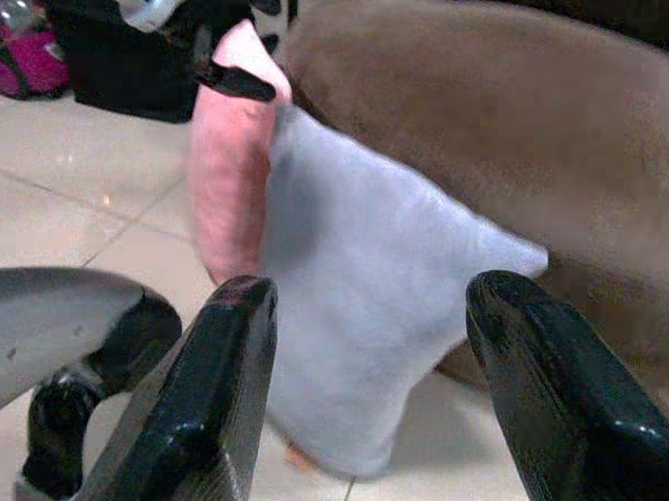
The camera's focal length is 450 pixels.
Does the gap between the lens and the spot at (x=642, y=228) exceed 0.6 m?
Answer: Nope.
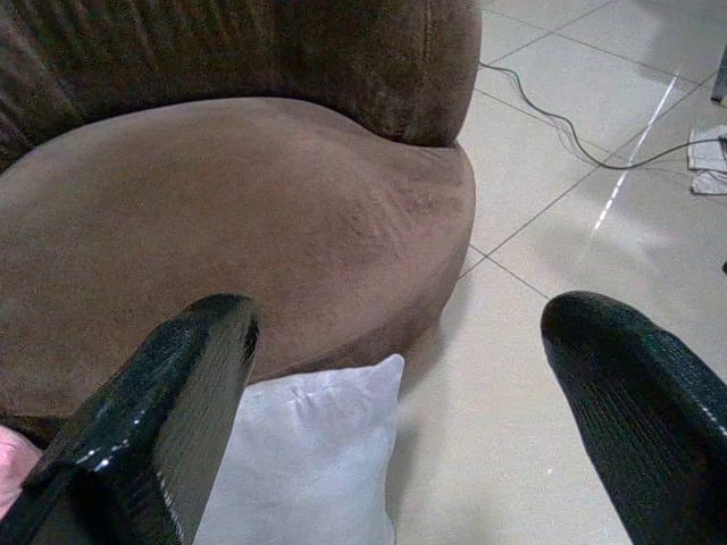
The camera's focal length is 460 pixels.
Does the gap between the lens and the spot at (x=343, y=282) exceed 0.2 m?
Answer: Yep.
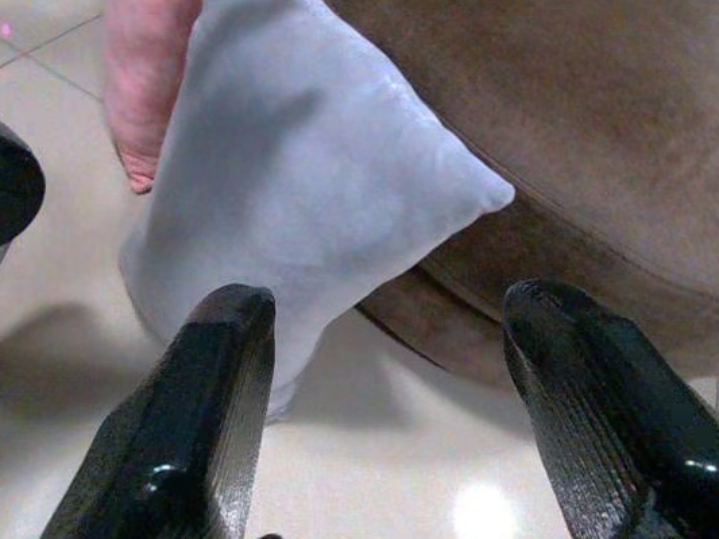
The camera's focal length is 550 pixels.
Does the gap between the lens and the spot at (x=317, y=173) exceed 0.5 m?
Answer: Nope.
